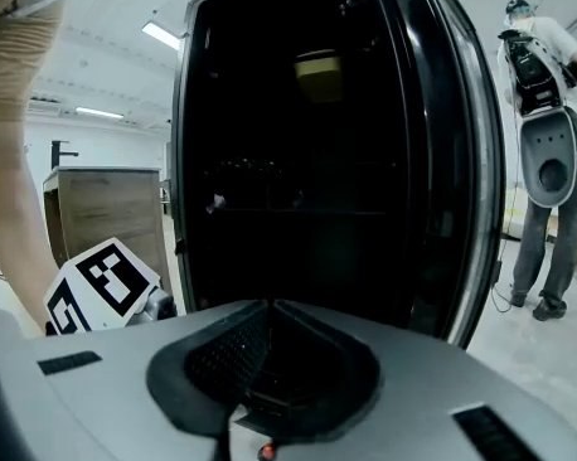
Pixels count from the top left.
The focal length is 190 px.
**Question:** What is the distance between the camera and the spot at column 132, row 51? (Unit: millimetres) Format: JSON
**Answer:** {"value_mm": 1626}

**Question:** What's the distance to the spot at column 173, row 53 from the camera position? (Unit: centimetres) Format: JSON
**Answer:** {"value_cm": 197.8}

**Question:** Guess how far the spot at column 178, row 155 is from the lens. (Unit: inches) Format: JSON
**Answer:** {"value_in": 15.4}

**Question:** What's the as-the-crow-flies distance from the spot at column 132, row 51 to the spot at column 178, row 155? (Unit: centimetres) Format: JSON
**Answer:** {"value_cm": 357.7}

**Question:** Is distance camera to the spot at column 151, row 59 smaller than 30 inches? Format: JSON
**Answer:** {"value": false}

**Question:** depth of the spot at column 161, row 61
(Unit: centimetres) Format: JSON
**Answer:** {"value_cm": 208.9}

